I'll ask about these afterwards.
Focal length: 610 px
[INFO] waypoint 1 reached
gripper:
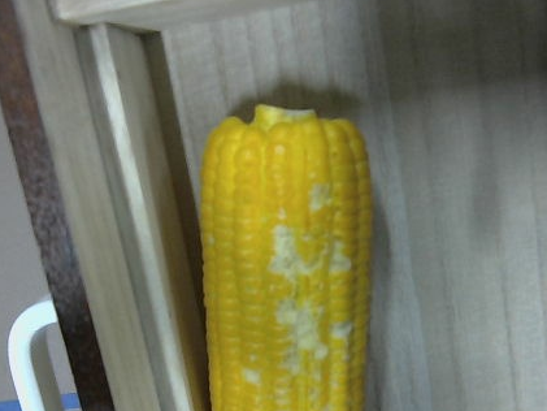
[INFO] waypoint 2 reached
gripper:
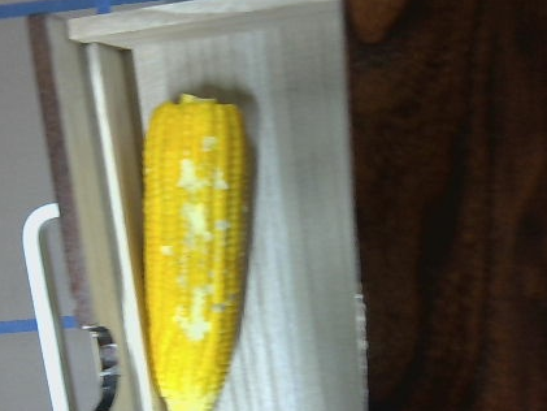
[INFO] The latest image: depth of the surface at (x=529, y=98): 0.23 m
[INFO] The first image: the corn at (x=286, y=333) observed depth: 0.20 m
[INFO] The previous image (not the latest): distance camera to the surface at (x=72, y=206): 0.16 m
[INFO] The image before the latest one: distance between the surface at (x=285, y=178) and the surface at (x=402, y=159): 0.07 m
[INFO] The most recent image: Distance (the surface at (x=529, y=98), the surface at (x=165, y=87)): 0.20 m
